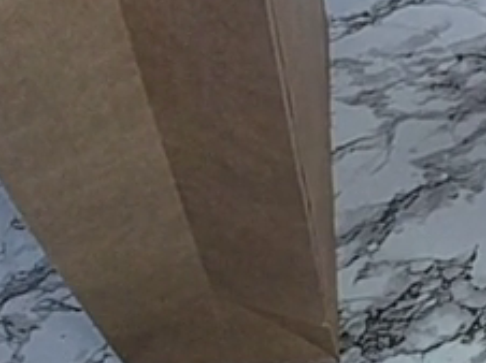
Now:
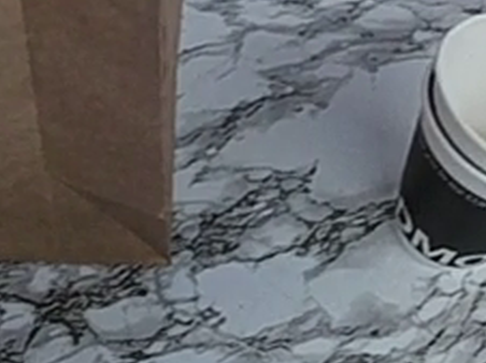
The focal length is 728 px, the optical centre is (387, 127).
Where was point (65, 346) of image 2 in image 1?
out of view
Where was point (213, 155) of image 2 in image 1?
[375, 251]
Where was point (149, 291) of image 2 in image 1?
out of view
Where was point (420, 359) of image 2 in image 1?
out of view
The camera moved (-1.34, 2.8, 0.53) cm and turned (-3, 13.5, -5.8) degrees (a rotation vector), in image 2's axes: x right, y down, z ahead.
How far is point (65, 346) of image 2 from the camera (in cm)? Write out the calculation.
Match in image 1: out of view, so can't triangulate
Estimated depth: about 31.7 cm
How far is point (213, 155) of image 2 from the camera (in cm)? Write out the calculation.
Match in image 1: (375, 251)
Lens distortion: small
With the camera's turn undone = (375, 251) rotated by (3, -13.5, 5.8) degrees = (189, 205)
Parallax in y = 205 - 155 = 50 px
Pixels from centre = 205 - 127 = 78 px
Depth = (focal length * move down - pixels from centre * move ahead) / parallax = (728 * 2.8 - 78 * 0.53) / 50 = (2038.4 - 41.34) / 50 = 1997.06 / 50 = 39.9 cm
